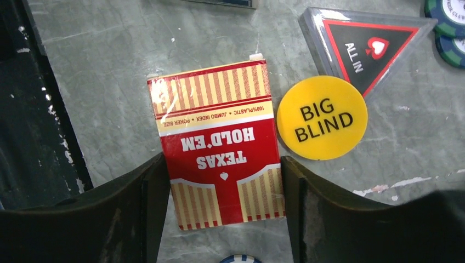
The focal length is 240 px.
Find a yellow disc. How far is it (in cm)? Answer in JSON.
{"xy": [322, 120], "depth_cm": 13.7}
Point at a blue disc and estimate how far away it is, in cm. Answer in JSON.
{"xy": [449, 22], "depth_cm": 13.1}
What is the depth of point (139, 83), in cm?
14.9
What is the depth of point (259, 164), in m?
0.13
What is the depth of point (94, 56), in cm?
14.8
